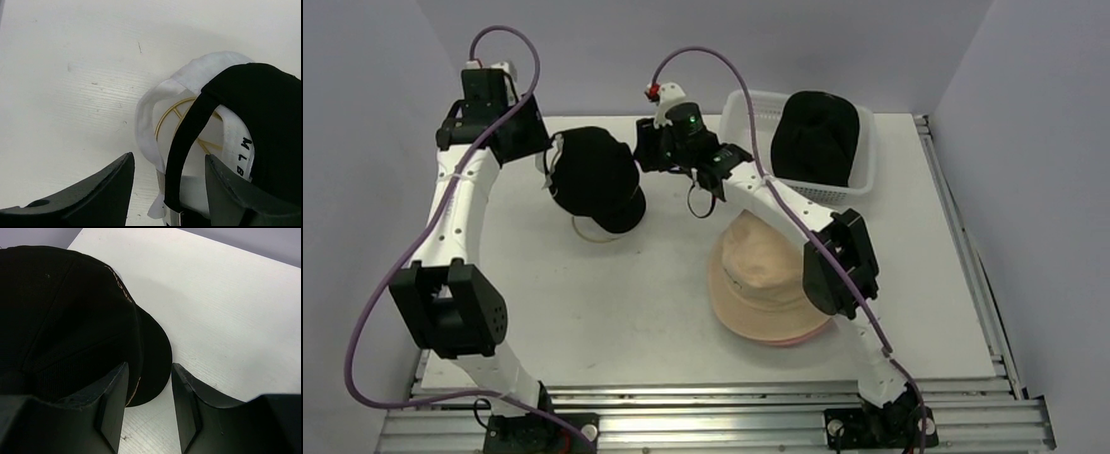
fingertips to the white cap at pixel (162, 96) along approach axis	0.046 metres
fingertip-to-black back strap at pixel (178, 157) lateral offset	0.005 metres to the right
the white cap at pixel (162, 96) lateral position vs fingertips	0.007 metres to the left
